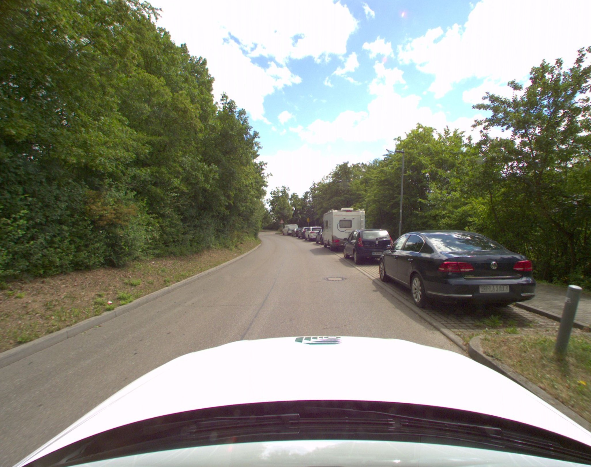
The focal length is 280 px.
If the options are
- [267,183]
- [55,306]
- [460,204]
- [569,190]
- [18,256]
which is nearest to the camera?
[55,306]

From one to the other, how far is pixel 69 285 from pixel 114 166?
8.99ft

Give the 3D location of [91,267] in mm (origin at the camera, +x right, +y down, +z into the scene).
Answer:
(-4924, 805, 7190)

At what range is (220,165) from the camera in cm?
1247

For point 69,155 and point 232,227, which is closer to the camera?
point 69,155

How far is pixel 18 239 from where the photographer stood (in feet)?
17.8

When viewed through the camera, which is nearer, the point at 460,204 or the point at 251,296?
the point at 251,296

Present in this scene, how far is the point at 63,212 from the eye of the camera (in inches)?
239

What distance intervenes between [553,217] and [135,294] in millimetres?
12121

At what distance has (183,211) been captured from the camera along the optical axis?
12005 millimetres

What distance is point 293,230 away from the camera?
50.3 m

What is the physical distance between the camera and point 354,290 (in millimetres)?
7071

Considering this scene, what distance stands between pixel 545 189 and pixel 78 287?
497 inches

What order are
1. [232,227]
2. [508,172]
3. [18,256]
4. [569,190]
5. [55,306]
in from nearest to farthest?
1. [55,306]
2. [18,256]
3. [569,190]
4. [508,172]
5. [232,227]

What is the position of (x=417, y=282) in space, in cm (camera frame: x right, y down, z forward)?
(241, 95, 533)

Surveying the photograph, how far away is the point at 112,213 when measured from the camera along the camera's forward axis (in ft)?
23.7

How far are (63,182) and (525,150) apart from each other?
1323 centimetres

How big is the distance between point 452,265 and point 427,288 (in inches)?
27.9

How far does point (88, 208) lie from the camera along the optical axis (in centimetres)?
668

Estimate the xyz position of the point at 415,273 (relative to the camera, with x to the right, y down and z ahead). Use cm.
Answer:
(243, 79, 547)

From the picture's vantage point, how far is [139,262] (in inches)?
347

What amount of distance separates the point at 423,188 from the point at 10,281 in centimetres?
1911

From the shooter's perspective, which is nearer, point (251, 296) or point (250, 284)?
point (251, 296)
